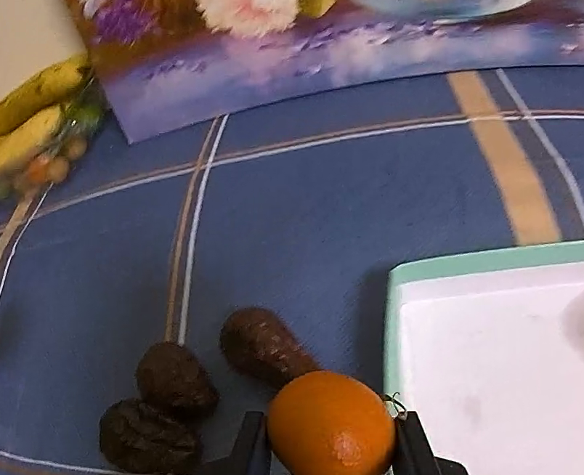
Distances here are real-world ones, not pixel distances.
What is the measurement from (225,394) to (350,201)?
0.446 feet

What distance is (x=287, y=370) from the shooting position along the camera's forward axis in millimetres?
198

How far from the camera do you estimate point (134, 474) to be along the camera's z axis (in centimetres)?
20.3

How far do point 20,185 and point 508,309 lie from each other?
482mm

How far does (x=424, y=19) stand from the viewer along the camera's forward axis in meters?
0.32

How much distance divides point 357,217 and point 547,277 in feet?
0.38

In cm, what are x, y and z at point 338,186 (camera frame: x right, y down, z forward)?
(2.9, -3.3, 28.5)

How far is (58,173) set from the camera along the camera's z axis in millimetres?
404

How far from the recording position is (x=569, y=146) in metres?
0.25

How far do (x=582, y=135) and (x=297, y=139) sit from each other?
20.8 cm

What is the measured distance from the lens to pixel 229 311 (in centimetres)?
24.8

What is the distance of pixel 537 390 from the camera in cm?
17.1

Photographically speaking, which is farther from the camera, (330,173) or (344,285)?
(330,173)

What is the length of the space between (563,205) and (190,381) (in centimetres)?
22.7

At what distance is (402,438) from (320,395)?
0.02 m

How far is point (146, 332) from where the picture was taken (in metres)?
0.26

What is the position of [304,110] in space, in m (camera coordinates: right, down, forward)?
(0.009, -0.105, 0.356)

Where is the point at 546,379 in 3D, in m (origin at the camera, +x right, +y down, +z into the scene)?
(0.117, 0.062, 0.173)

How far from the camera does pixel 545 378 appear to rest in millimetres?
173

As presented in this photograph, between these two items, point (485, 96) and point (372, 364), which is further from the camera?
point (485, 96)

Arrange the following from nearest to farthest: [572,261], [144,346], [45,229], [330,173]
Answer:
[572,261] < [144,346] < [330,173] < [45,229]

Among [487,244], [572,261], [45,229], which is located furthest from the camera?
[45,229]
